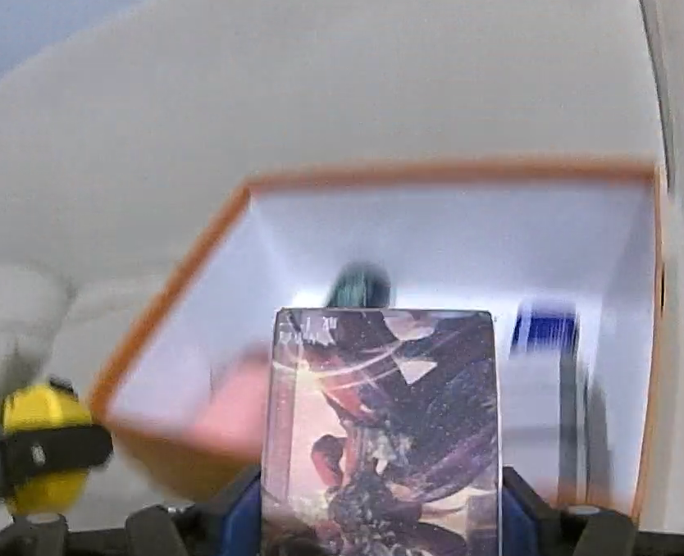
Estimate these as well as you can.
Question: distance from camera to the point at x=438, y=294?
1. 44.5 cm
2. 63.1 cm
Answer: 1.

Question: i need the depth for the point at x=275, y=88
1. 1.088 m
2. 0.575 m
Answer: 2.

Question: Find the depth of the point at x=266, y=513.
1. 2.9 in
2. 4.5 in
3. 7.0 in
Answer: 2.

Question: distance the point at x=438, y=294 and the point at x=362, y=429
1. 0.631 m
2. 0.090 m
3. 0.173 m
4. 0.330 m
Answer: 4.

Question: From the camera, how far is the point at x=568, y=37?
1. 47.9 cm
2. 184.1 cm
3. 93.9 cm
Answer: 1.

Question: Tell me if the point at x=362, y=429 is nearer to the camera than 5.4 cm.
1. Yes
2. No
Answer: 2.

